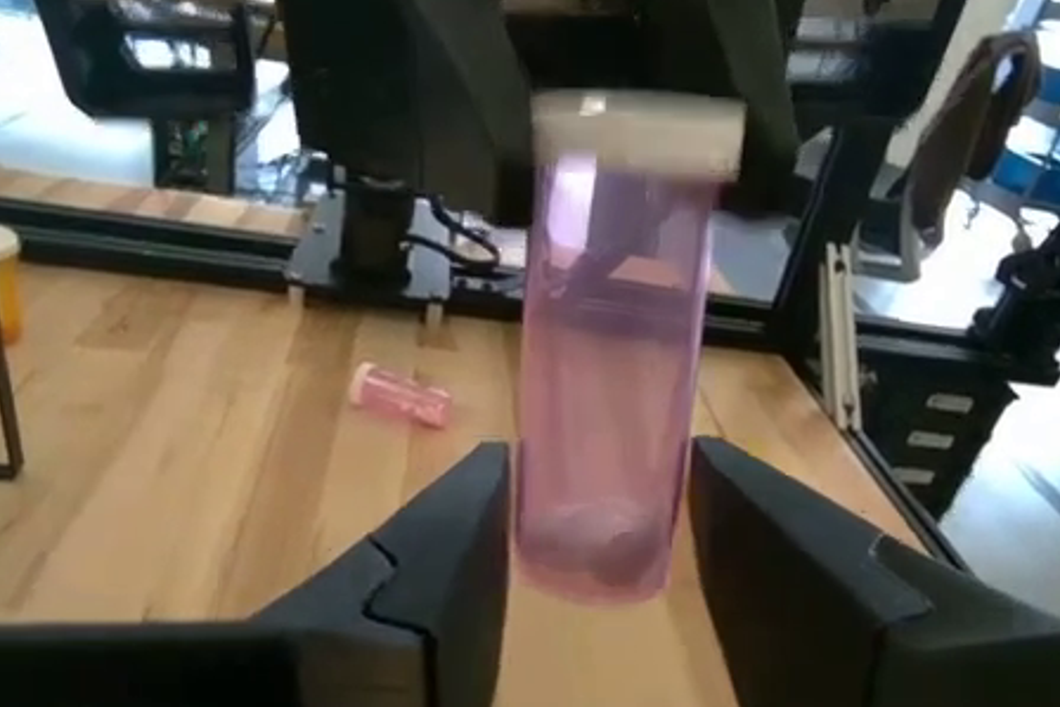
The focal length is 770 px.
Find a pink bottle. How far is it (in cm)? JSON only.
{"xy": [640, 152], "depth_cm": 8.5}
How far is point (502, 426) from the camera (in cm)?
49.8
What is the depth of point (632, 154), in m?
0.086
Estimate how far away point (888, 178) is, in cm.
227.2
